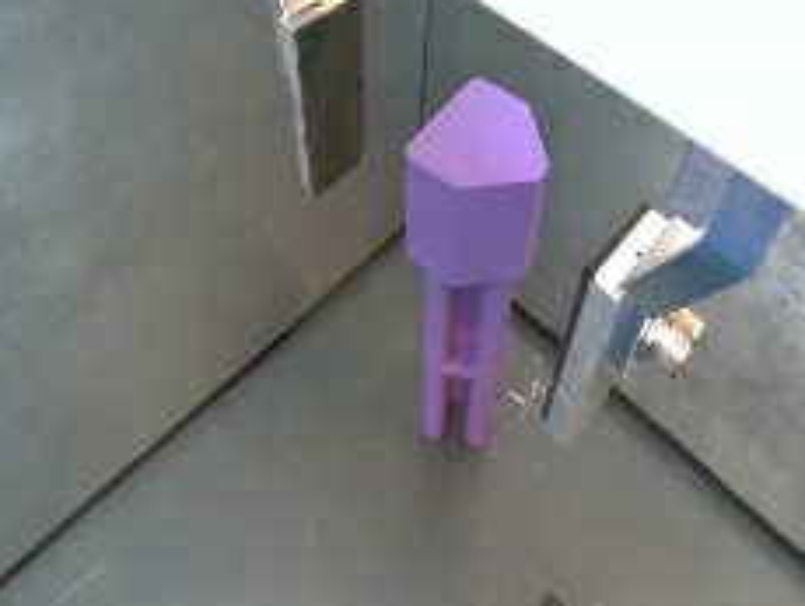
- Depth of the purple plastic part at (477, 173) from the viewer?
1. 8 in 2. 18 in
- 1. 8 in
